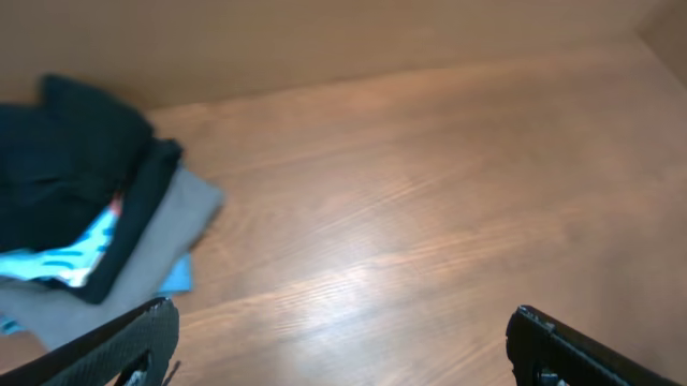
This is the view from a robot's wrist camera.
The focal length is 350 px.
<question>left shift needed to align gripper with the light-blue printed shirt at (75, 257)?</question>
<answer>Yes.</answer>
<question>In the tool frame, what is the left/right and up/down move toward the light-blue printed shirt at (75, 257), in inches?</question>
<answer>Shift 12.2in left and 6.6in down.</answer>
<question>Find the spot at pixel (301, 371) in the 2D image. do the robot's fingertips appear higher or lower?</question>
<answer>The robot's fingertips are higher in the 2D image.</answer>
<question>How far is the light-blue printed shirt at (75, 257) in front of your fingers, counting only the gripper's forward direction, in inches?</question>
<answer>Looks like 9.9in.</answer>
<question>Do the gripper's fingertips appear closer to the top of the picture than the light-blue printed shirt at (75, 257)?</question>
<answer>No.</answer>
